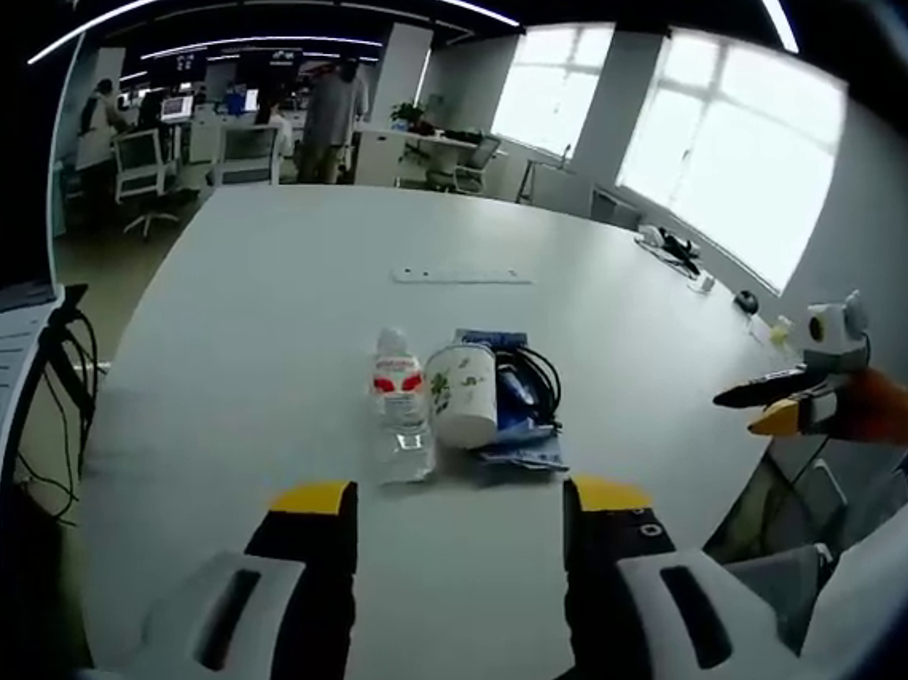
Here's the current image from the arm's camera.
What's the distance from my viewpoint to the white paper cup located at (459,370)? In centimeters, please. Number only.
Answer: 29.9
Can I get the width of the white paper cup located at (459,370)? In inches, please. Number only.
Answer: 2.2
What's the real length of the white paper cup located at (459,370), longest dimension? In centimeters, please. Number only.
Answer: 9.6
